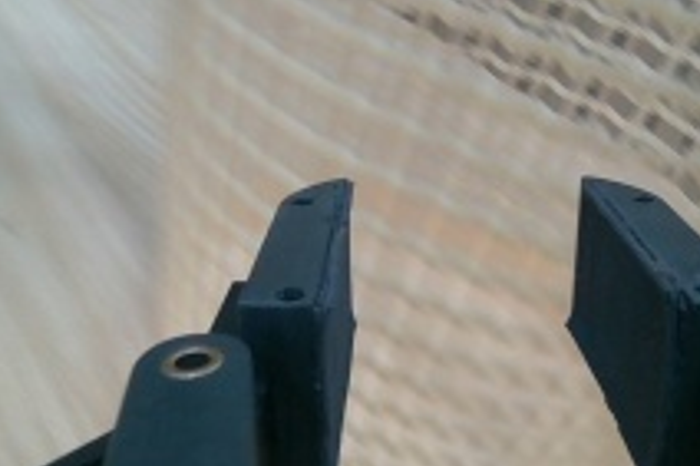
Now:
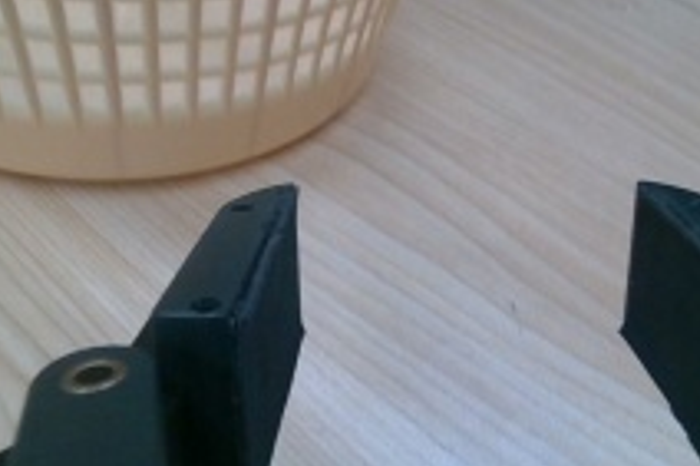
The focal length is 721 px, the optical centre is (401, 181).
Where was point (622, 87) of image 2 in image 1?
out of view
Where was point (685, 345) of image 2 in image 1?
on the gripper
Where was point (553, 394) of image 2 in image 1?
out of view
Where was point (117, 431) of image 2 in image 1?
on the gripper
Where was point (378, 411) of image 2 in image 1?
out of view
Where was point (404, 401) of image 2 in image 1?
out of view
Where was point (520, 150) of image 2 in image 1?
out of view
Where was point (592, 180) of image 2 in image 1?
out of view
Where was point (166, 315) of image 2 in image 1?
on the gripper
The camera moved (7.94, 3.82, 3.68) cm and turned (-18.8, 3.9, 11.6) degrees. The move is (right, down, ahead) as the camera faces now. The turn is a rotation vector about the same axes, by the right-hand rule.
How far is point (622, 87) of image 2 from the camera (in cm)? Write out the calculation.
Match in image 1: out of view, so can't triangulate
Depth ≈ 29.5 cm
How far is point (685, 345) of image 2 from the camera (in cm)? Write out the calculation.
Match in image 1: it moves with the camera, so can't triangulate
Depth ≈ 8.9 cm
